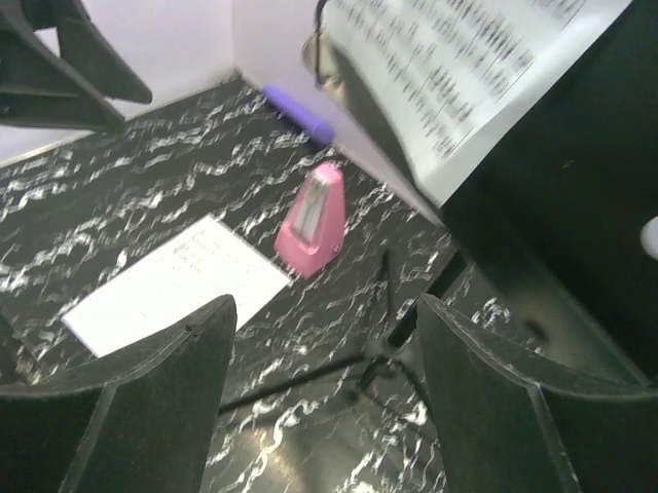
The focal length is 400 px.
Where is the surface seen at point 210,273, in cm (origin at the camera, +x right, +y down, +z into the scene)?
(-20.7, 4.0, 70.0)

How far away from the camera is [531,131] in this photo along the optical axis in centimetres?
20.6

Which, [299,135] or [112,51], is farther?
[299,135]

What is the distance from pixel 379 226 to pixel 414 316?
43.6 cm

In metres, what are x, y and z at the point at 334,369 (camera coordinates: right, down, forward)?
(0.006, 0.145, 0.494)

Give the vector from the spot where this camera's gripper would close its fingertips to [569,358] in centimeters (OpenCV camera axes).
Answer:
(12.2, 3.5, 5.2)

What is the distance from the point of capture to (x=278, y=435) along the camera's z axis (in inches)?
22.39

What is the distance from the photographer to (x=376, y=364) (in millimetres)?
470

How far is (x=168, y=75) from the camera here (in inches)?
37.52

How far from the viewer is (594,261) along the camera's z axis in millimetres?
195

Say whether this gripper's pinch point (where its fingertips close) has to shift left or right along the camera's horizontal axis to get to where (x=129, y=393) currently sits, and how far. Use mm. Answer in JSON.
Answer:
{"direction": "left", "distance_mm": 34}

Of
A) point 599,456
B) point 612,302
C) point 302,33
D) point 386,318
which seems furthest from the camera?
point 302,33

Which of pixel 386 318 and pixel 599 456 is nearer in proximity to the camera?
pixel 599 456

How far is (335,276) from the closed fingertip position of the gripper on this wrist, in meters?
0.60

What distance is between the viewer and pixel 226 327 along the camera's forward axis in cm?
13.6

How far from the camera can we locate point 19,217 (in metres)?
0.70

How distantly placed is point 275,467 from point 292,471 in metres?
0.02

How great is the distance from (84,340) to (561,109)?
658mm

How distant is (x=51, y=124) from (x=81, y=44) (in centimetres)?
10.9

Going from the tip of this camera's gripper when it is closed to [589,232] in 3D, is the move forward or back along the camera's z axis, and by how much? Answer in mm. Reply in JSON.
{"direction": "forward", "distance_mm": 45}

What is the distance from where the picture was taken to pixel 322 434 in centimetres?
58.0

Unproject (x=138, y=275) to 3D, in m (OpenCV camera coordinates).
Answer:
(-0.321, 0.042, 0.672)

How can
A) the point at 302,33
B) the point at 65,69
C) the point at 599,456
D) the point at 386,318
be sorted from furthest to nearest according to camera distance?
the point at 302,33 → the point at 386,318 → the point at 65,69 → the point at 599,456

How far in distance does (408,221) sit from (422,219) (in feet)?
0.11

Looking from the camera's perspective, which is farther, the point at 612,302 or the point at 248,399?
the point at 248,399

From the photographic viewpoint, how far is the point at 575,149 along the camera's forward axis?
0.621ft

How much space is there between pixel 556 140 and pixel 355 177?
0.72 m
